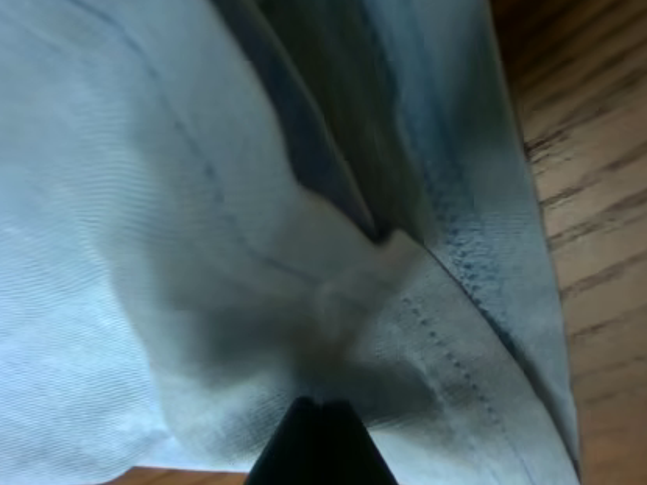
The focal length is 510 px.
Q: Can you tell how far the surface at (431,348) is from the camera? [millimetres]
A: I'd estimate 98 millimetres.
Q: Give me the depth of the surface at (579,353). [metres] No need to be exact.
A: Approximately 0.10 metres.
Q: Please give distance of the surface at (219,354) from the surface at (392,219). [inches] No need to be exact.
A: I get 2 inches.
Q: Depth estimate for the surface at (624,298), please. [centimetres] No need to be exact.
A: It's 9 centimetres away.
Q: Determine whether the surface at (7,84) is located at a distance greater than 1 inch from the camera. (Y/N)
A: Y
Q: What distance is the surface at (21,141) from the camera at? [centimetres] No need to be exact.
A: That's 9 centimetres.
